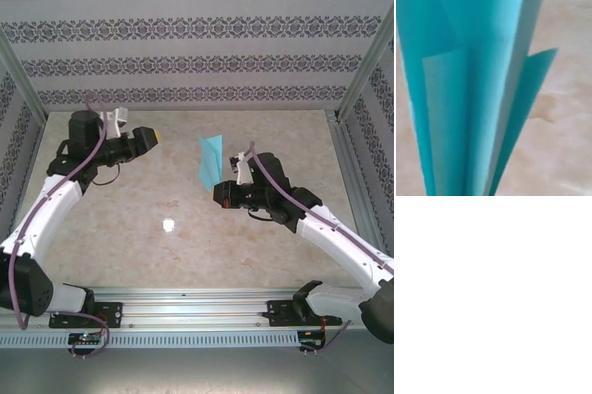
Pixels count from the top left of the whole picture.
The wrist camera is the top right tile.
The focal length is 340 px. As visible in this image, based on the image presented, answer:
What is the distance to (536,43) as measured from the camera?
1.172 ft

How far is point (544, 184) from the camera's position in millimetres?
306

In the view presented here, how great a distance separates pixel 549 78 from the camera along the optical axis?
0.34 meters

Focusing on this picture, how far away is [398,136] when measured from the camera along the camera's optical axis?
1.397ft

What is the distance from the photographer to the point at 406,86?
0.45 metres

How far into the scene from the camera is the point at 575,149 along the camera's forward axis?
302 millimetres

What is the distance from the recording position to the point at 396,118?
17.23 inches

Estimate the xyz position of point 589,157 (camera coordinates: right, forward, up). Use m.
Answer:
(0.080, 0.293, -0.051)

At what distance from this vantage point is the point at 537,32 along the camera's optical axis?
1.183 ft

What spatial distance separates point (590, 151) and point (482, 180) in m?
0.25

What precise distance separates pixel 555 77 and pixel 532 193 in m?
0.11

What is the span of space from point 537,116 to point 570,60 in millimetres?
59

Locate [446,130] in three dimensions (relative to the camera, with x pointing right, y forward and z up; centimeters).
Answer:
(-0.9, 6.3, -0.6)

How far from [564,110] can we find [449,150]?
0.871ft

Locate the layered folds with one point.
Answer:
(466, 56)
